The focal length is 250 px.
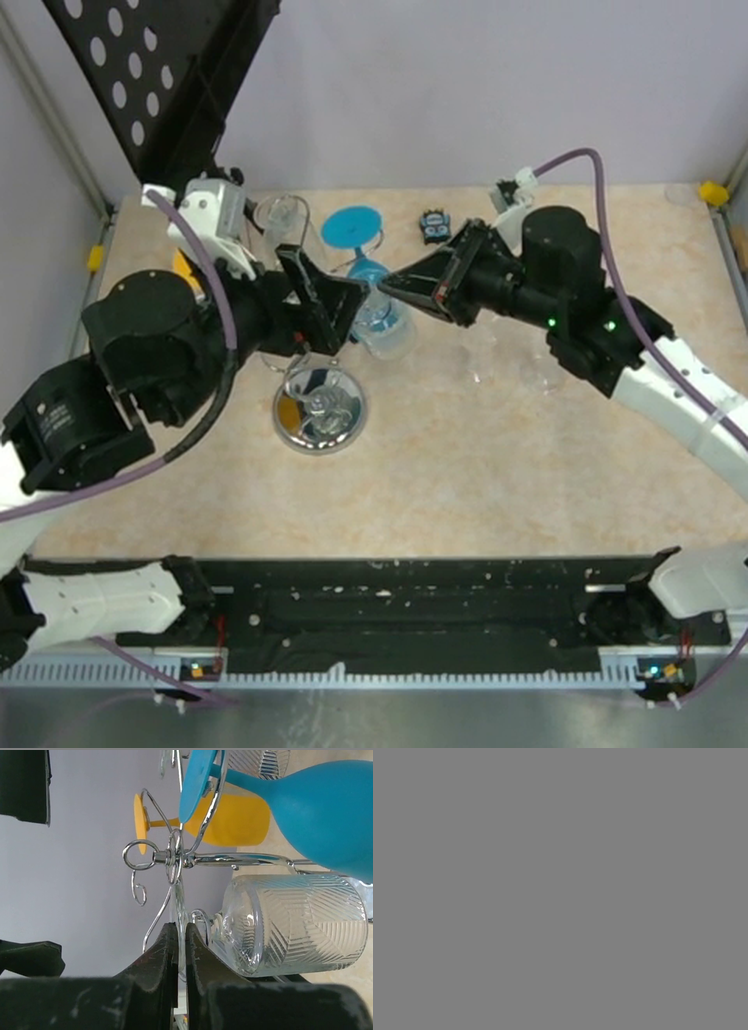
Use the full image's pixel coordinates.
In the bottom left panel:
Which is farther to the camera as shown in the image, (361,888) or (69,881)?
(69,881)

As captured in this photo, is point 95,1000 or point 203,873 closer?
point 95,1000

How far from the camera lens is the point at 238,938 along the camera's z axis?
0.491ft

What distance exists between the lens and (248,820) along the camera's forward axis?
1.079 ft

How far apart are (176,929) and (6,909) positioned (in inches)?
26.57

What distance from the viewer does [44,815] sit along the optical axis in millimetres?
295

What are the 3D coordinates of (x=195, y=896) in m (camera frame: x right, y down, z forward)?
(0.031, 0.021, 0.802)

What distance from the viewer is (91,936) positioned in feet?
2.38

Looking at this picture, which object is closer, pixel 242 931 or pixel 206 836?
pixel 242 931

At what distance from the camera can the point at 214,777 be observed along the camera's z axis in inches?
5.57

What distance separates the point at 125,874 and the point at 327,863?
0.59m

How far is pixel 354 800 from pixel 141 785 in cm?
58.8

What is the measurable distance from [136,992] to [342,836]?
0.17m

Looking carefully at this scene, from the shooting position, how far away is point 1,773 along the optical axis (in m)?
0.27

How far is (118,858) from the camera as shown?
0.69 m

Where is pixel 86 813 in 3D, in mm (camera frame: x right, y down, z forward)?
(-250, -190, 631)

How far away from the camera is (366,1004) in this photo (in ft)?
1.24
